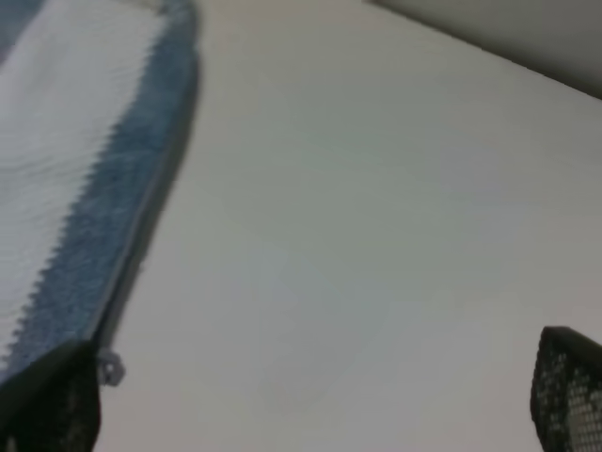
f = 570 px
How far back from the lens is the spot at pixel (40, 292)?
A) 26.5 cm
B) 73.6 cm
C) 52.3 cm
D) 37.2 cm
D
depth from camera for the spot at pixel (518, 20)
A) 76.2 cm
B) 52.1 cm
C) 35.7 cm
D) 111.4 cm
B
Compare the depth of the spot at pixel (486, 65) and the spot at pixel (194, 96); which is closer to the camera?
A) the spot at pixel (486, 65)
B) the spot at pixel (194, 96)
B
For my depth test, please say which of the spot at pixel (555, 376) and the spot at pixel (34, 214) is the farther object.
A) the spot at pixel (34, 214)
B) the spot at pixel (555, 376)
A
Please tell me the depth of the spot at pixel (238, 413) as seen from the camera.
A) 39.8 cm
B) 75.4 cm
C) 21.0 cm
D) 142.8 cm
A
